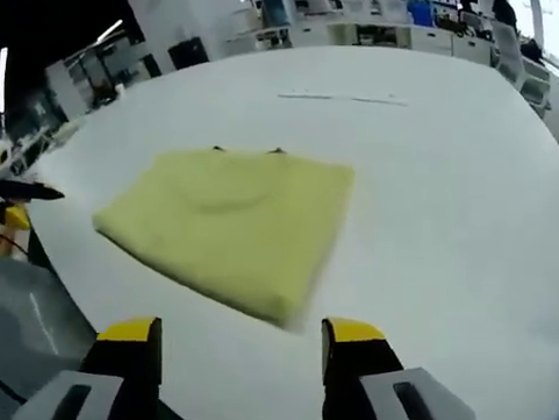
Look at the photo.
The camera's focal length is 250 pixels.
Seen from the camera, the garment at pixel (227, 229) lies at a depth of 277 mm.
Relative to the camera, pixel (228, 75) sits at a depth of 807 mm.
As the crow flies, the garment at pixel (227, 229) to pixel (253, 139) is 204 mm.
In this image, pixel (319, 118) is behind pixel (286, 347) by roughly 251 mm.
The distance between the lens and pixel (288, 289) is 214 mm.
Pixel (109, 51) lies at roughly 4013 mm from the camera.
